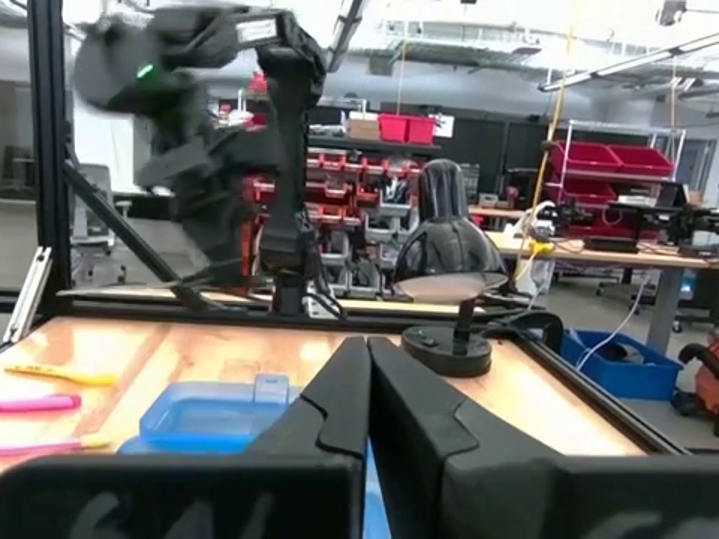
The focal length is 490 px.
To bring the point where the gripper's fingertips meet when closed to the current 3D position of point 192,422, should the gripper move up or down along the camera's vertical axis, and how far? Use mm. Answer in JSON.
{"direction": "down", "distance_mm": 133}

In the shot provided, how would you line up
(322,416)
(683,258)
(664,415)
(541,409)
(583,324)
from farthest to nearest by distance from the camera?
1. (583,324)
2. (683,258)
3. (664,415)
4. (541,409)
5. (322,416)

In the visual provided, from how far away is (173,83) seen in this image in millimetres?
402

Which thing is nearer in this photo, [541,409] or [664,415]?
[541,409]

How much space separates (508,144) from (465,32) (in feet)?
3.90

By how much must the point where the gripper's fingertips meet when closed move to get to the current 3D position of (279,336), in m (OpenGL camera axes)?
(-0.124, -0.082, -0.620)

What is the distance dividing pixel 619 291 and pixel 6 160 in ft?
18.33

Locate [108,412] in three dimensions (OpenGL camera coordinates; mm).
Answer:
(-253, -144, -465)

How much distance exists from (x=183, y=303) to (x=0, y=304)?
273 millimetres

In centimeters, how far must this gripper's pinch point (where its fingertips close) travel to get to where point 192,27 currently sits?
43.4

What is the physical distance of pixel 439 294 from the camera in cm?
55.2

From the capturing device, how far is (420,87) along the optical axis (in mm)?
4861

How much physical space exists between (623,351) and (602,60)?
3.33 metres

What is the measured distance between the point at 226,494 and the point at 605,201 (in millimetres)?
4055

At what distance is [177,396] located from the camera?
0.49 meters

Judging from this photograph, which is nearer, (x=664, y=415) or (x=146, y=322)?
(x=146, y=322)

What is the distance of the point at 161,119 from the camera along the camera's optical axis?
1.345 feet

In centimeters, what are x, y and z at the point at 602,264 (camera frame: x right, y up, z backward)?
(118.7, 2.6, -249.0)

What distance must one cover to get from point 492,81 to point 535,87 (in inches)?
17.24

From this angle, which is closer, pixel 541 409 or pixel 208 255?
pixel 208 255

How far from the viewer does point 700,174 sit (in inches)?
198.53

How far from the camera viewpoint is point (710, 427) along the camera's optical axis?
2342 mm

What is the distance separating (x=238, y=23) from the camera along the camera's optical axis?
1.522 ft

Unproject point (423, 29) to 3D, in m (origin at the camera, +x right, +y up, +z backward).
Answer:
(0.585, 2.262, -4.625)

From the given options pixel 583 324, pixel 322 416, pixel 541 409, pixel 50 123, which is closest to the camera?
pixel 322 416

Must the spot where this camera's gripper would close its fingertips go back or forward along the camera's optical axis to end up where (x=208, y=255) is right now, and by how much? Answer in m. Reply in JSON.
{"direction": "forward", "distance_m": 0.325}

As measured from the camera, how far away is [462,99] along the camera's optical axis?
16.155ft
